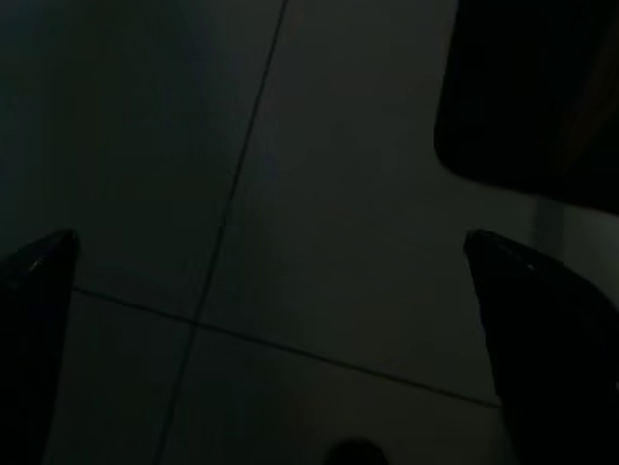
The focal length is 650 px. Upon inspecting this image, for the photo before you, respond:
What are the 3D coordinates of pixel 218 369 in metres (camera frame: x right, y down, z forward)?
(-0.093, 0.139, 0.663)

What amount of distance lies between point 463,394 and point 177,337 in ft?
0.956

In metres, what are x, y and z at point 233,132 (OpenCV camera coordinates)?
(-0.085, -0.111, 0.709)

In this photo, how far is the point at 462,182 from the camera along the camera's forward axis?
730 mm

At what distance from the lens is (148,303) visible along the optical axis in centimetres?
66.3

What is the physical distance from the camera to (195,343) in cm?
66.5

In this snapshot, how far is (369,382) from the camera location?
0.675 metres

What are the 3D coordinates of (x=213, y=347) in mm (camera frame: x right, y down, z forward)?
(-99, 117, 667)

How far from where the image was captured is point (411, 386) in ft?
2.224

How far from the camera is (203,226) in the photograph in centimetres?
68.4

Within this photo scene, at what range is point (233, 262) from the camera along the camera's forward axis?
0.682 m

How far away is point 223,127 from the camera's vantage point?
709 millimetres

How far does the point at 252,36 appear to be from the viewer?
73.6 centimetres
